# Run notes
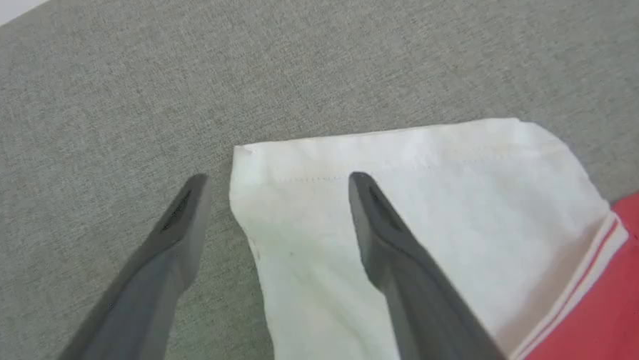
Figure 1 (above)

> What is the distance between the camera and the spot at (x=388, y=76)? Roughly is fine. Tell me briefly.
Looks like 152 millimetres.
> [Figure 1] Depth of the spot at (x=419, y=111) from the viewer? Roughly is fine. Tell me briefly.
Roughly 151 millimetres.
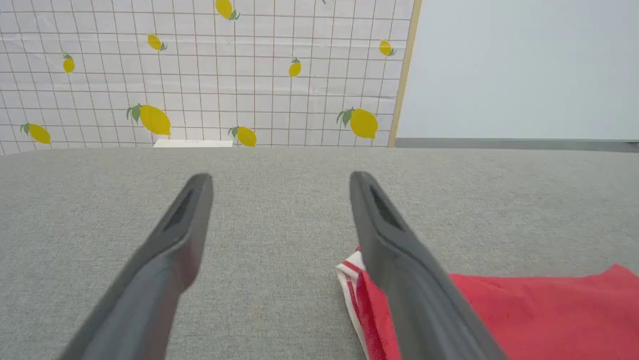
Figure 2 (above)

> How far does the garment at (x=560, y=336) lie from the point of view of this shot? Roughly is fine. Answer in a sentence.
That's 222 millimetres.
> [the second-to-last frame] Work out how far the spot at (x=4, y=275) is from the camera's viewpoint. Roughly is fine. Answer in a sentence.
It's roughly 129 millimetres from the lens.
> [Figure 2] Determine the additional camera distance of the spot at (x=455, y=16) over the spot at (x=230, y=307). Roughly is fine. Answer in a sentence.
The gap is 843 millimetres.
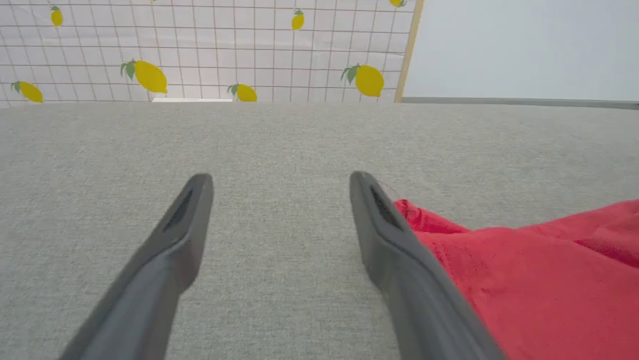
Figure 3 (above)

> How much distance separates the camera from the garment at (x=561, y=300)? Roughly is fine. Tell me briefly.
Approximately 217 millimetres.
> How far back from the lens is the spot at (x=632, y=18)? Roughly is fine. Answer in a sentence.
I'd say 1162 millimetres.
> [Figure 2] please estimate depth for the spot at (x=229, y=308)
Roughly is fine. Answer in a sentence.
I'd say 238 millimetres.
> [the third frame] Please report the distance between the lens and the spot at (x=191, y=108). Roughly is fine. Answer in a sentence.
The spot at (x=191, y=108) sits about 406 millimetres away.
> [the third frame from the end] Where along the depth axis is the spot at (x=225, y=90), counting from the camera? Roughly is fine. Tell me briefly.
Depth: 145 millimetres.
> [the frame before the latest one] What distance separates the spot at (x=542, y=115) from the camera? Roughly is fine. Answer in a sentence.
I'd estimate 1304 millimetres.
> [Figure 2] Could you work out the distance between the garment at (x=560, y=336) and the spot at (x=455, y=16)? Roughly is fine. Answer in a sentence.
That's roughly 1074 millimetres.
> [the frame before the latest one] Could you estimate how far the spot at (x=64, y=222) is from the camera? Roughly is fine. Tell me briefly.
293 millimetres or so.
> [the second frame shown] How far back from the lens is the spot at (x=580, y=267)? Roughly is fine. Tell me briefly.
Somewhere near 315 millimetres.
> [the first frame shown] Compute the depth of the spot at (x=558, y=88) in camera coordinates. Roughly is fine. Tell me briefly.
Around 159 millimetres.
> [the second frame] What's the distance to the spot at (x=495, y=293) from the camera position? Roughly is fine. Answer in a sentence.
That's 233 millimetres.
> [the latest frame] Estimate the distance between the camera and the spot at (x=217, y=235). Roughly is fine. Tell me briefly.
236 millimetres.
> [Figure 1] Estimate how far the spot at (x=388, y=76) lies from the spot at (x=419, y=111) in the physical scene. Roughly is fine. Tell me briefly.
Around 20 millimetres.
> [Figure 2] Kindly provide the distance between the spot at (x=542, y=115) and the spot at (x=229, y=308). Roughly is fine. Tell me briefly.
Somewhere around 1388 millimetres.
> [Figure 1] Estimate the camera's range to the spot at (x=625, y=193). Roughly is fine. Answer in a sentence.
I'd say 159 millimetres.
